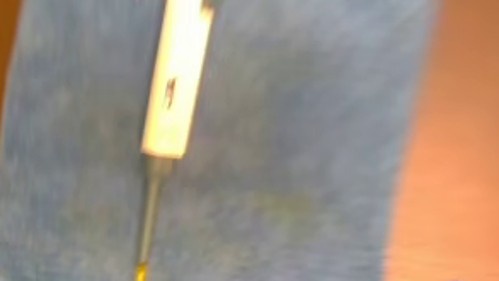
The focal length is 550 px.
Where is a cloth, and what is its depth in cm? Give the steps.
Pixel: (317, 147)
Edges: (5, 83), (398, 156)
Apparent size = √((398 - 5)² + (156 - 83)²) = 400 px
Physical size ≈ 28.3 cm
Depth = focal length × physical size / apparent size = 550 × 28.3 / 400 = 38.9 cm
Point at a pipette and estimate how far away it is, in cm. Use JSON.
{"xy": [177, 77], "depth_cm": 37.5}
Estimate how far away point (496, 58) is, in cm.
36.8
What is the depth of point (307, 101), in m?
0.380
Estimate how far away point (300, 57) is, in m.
0.380
